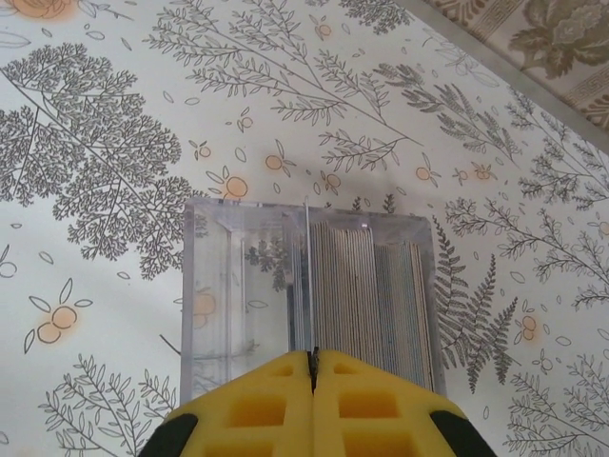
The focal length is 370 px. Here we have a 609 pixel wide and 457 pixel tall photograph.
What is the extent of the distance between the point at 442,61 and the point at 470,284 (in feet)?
0.483

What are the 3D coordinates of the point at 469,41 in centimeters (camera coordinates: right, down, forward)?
(12.0, -13.8, 27.2)

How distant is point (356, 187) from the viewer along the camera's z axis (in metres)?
0.207

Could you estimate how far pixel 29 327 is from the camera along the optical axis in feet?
0.507

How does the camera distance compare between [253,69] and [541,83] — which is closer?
[253,69]

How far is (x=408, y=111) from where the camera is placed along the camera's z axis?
229 mm

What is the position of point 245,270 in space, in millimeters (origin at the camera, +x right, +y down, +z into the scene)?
(-29, 20, 178)

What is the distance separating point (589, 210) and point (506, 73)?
11.4 cm

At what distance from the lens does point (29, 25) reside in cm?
18.5

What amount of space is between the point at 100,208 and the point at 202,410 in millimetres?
140

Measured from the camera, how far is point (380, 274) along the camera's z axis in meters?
0.186

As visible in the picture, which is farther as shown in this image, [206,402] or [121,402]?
[121,402]

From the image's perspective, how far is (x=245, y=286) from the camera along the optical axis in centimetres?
17.6

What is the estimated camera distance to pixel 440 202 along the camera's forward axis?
0.218m

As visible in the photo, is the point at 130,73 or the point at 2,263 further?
the point at 130,73

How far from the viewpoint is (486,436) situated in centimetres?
19.1

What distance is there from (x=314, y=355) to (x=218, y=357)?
0.315 feet

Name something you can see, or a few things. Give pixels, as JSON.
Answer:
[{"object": "clear rack", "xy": [214, 286]}]
